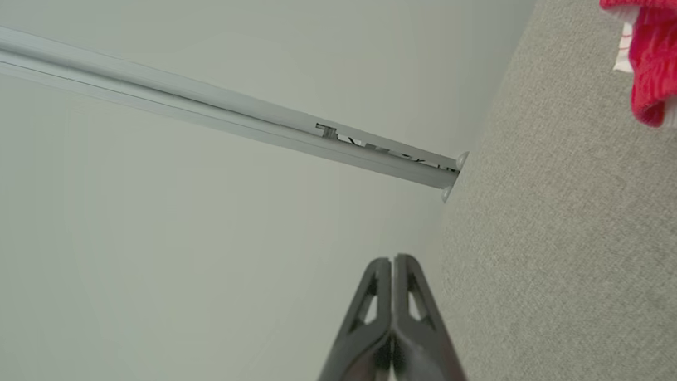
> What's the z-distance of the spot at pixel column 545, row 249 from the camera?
21.9 cm
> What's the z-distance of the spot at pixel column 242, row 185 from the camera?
65.2 cm
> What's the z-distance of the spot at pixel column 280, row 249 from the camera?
69.0 cm
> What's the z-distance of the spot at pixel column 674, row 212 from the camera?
14.7 cm
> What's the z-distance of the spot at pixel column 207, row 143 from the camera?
63.1 cm
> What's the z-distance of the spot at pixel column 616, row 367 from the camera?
15.1 cm
